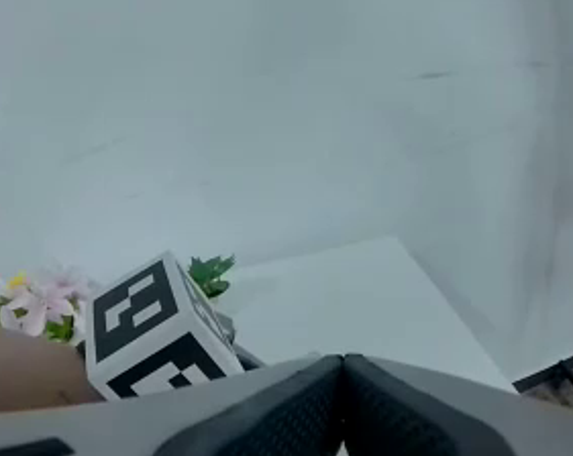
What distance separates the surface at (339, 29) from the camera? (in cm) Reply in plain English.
The surface at (339, 29) appears at a camera distance of 52.7 centimeters.
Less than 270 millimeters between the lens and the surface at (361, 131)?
no
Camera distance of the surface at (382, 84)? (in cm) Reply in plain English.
Looking through the camera, the surface at (382, 84) is about 55.9 centimeters away.
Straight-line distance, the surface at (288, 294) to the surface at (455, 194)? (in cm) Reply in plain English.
The surface at (288, 294) and the surface at (455, 194) are 43.9 centimeters apart.
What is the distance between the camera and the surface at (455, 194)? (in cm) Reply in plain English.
Along the camera's viewing axis, the surface at (455, 194) is 62.9 centimeters out.
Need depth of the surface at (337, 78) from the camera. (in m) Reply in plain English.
From the viewpoint of this photo, the surface at (337, 78) is 0.560 meters away.
